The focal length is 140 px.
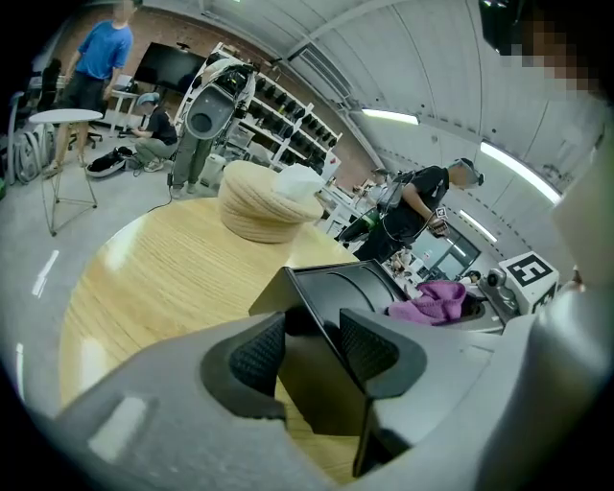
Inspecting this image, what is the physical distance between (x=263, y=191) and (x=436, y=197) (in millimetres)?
1106

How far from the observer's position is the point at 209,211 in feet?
0.74

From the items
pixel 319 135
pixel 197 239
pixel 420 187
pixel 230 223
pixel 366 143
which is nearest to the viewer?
pixel 197 239

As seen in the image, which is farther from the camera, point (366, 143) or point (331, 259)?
point (366, 143)

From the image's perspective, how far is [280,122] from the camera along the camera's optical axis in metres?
2.32

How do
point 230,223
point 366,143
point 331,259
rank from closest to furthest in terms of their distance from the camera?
1. point 230,223
2. point 331,259
3. point 366,143

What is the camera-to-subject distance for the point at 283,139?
8.443ft

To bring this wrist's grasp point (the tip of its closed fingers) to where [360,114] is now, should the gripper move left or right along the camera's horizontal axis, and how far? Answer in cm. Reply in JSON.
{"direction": "right", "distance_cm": 134.2}

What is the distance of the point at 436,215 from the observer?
0.77 metres

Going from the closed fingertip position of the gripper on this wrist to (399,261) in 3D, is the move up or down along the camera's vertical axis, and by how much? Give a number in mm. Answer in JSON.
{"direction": "down", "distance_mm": 515}

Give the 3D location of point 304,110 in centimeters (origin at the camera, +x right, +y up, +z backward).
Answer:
(-8.6, 259.2, -227.3)

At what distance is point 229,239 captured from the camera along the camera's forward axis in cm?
21.4

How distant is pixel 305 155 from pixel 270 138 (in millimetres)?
872

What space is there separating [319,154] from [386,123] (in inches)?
73.14

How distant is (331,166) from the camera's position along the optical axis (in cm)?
352.3

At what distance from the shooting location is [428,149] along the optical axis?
240.8 centimetres

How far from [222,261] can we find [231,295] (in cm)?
5.1

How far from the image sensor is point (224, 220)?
22.2 cm

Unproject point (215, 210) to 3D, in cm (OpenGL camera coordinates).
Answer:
(-17.2, 5.9, -23.8)

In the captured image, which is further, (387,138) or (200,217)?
(387,138)

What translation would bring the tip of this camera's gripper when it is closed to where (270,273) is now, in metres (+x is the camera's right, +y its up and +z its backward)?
(-0.068, 0.005, -0.108)

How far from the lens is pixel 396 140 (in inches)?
121.67

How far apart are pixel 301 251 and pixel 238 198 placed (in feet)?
0.56

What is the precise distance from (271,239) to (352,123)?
445.5cm

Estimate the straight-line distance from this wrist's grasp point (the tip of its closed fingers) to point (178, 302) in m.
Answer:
0.14

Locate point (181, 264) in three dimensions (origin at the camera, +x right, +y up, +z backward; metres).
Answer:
(-0.147, -0.025, -0.136)

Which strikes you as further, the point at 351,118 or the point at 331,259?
the point at 351,118
